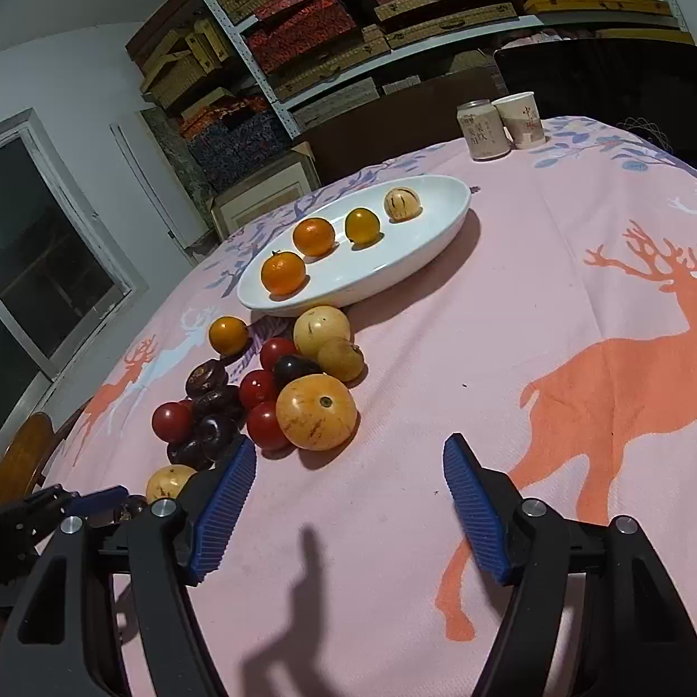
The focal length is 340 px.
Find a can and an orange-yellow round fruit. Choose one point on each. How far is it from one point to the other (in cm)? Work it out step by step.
Can: pixel (480, 121), depth ≈ 39.1 cm
Orange-yellow round fruit: pixel (313, 234), depth ≈ 36.2 cm
Difference in the image plane ≈ 30.8 cm
Depth difference = 39.1 - 36.2 = 2.9 cm
Total distance = √(difference in the image plane² + depth difference²) = √(30.8² + 2.9²) = 30.9 cm
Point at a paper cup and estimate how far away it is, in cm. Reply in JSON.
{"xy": [517, 109], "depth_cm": 36.5}
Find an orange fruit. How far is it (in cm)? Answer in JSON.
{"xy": [229, 335], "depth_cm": 30.5}
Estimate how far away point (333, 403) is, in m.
0.176
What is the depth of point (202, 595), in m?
0.141
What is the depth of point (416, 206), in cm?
34.8
